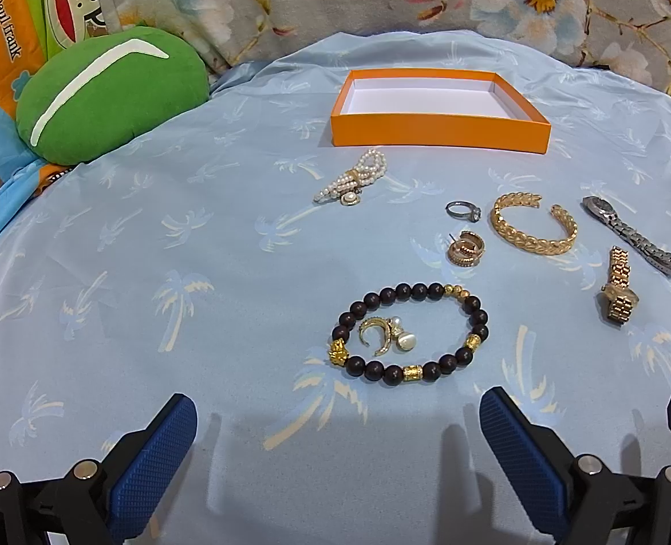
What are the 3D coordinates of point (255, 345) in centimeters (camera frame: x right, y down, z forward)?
(-3.8, 3.4, 16.0)

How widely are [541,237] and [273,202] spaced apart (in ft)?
0.61

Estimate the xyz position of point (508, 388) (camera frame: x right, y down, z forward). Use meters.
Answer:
(0.072, 0.048, 0.128)

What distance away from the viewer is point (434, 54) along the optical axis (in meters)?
0.45

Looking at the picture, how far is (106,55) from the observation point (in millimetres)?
420

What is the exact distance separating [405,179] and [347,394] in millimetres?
176

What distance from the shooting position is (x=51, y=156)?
1.316 ft

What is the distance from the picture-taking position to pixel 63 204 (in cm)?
33.1

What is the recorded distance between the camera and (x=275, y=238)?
0.22 meters

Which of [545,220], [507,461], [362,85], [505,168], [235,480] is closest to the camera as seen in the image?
[507,461]

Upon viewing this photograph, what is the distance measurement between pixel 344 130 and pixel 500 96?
246 mm

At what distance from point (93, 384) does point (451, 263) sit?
0.21 metres

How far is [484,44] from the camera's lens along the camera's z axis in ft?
1.38

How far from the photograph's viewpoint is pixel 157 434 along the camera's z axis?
0.266ft

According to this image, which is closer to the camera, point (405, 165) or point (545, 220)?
point (545, 220)

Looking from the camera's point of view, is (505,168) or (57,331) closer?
(57,331)

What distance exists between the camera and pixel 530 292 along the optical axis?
16.4cm

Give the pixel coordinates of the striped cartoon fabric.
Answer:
(0, 27)
